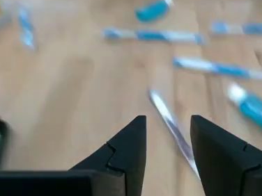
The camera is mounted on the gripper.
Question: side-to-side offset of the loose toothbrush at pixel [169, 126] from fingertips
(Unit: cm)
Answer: right 1.8

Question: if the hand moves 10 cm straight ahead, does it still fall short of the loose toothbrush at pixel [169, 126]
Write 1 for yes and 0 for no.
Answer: 1

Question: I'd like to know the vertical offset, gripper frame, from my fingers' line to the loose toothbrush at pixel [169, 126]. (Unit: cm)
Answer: down 9.4

